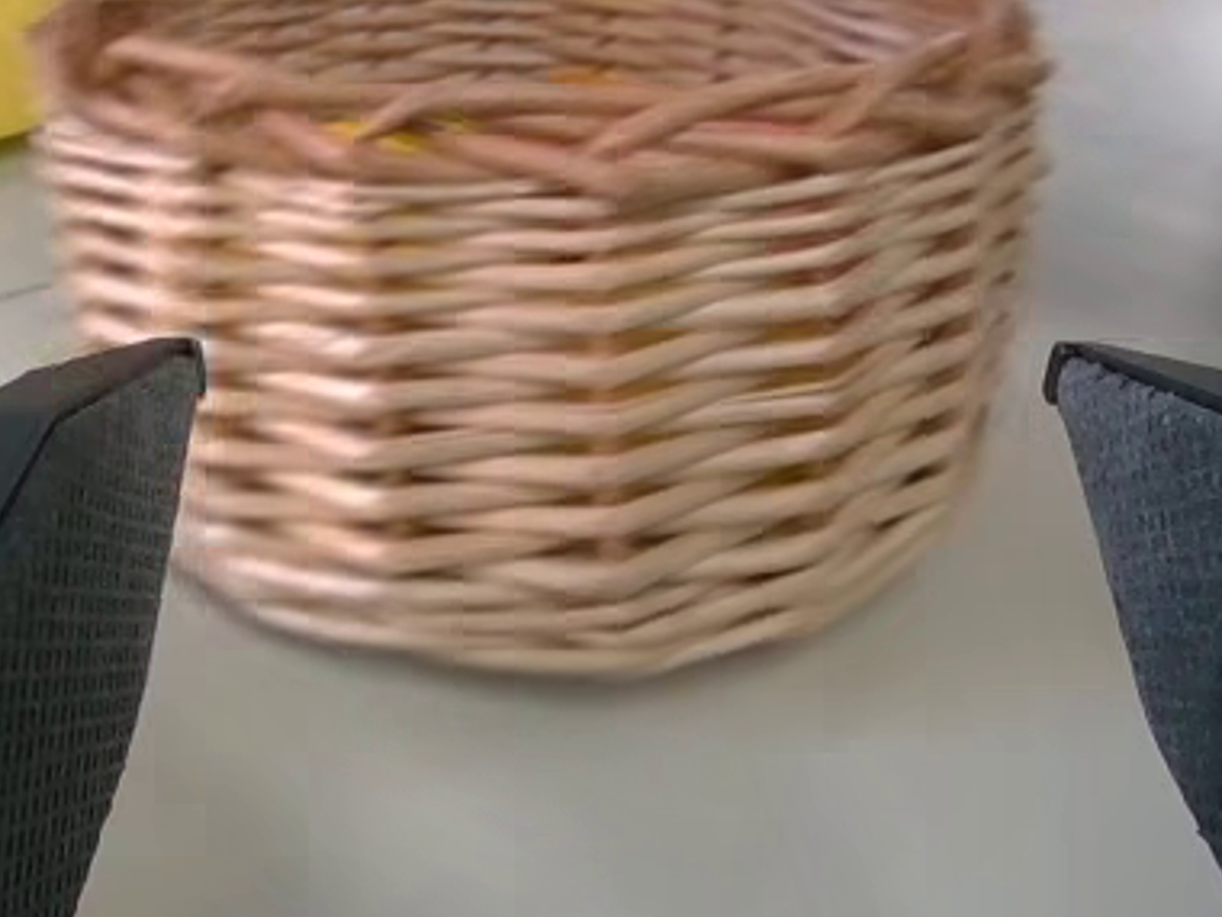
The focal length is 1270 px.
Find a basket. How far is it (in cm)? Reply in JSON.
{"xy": [583, 210], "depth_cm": 17.9}
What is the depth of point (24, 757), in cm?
6.9
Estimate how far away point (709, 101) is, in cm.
18.2
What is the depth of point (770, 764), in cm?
20.2
